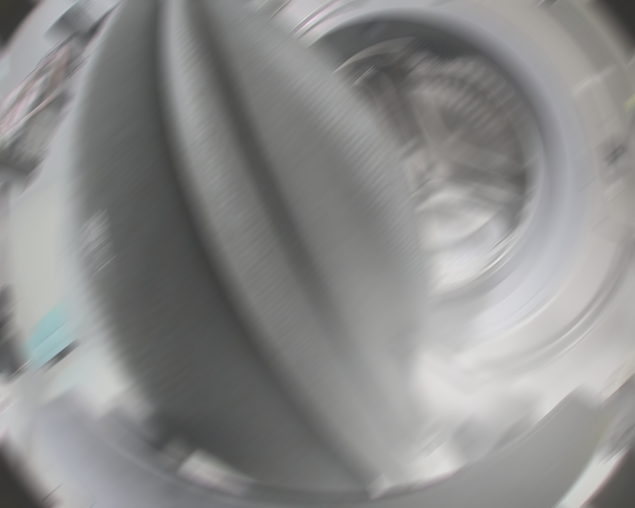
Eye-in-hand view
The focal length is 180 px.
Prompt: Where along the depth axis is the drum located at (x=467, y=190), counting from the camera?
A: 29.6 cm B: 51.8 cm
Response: A

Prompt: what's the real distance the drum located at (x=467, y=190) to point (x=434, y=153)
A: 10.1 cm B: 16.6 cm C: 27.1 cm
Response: A

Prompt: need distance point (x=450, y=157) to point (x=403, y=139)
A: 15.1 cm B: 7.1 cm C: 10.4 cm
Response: C

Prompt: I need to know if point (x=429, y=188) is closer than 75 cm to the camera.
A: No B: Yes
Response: B

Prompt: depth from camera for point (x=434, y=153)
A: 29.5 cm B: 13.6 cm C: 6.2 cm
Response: A

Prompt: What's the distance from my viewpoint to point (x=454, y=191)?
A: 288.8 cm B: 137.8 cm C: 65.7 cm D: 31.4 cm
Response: D

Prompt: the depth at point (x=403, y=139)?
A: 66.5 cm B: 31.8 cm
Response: B

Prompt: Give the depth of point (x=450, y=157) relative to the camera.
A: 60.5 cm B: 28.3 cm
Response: B

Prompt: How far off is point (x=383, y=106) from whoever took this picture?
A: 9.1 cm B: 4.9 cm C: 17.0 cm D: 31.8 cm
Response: D

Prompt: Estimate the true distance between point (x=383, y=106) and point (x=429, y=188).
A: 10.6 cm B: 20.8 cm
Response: B

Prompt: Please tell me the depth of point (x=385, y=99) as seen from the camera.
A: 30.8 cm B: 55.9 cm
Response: A

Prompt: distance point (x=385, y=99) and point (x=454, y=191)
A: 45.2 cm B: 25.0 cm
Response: B

